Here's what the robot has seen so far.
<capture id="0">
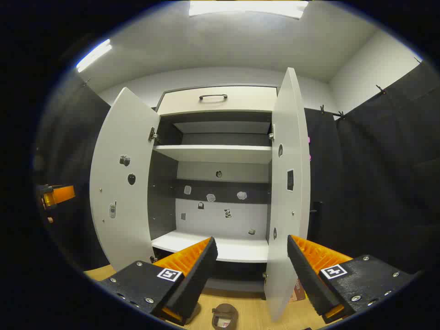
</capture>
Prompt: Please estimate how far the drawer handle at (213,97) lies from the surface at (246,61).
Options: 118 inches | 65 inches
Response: 65 inches

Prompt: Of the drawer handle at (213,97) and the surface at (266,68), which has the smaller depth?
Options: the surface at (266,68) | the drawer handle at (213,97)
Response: the drawer handle at (213,97)

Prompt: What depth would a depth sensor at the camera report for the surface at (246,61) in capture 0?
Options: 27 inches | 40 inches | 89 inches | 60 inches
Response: 60 inches

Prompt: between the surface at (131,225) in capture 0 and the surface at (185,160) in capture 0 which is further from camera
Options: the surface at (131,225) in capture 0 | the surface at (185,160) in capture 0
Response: the surface at (185,160) in capture 0

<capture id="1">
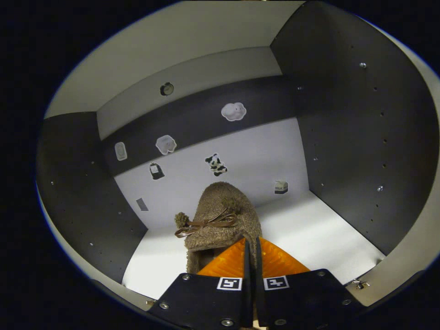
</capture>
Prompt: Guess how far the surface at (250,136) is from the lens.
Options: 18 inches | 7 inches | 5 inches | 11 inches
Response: 11 inches

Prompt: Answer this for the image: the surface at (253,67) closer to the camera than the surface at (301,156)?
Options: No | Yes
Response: Yes

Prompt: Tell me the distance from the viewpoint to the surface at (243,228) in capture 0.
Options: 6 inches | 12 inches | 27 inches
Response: 27 inches

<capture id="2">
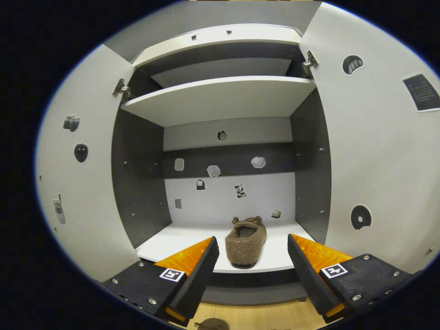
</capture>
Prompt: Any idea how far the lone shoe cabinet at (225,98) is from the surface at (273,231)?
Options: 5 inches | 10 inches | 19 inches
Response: 19 inches

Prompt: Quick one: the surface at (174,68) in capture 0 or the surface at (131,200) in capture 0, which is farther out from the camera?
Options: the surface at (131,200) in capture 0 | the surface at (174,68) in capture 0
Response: the surface at (174,68) in capture 0

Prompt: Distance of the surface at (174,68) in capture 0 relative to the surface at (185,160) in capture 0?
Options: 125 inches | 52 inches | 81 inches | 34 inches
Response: 81 inches

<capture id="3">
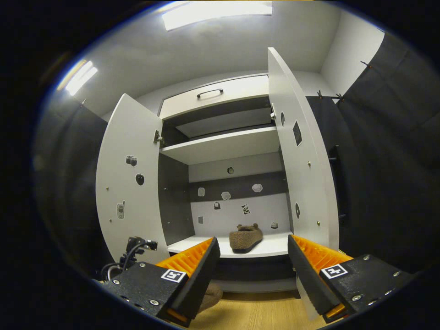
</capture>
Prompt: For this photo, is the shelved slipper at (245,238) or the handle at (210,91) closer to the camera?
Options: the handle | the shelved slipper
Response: the shelved slipper

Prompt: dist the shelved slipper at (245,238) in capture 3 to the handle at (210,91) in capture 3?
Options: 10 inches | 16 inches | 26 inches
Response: 26 inches

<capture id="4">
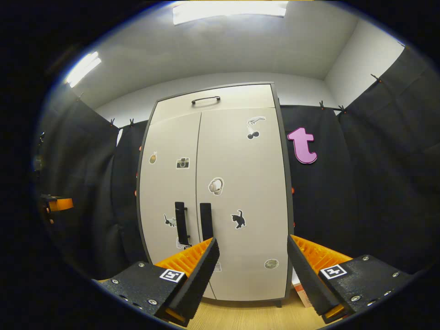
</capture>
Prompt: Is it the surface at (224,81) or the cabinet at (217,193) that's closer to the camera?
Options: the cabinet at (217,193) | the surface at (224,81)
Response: the cabinet at (217,193)

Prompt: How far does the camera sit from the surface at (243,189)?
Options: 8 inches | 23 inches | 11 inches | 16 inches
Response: 16 inches

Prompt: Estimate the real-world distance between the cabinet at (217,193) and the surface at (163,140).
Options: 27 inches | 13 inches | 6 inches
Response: 13 inches

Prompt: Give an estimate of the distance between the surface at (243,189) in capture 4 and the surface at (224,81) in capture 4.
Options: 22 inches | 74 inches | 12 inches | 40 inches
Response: 74 inches

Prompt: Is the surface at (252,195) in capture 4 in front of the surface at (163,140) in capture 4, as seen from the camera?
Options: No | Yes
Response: Yes

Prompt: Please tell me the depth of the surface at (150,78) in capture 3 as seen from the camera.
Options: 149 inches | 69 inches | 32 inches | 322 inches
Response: 69 inches

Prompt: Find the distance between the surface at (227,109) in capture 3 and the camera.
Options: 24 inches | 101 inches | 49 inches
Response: 24 inches

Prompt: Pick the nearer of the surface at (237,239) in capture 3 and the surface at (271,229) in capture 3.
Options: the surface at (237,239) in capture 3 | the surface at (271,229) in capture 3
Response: the surface at (237,239) in capture 3

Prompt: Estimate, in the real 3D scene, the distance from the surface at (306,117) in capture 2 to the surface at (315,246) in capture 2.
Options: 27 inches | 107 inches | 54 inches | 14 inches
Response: 14 inches

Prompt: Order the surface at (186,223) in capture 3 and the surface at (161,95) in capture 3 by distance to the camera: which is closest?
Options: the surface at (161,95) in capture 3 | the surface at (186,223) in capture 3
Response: the surface at (186,223) in capture 3

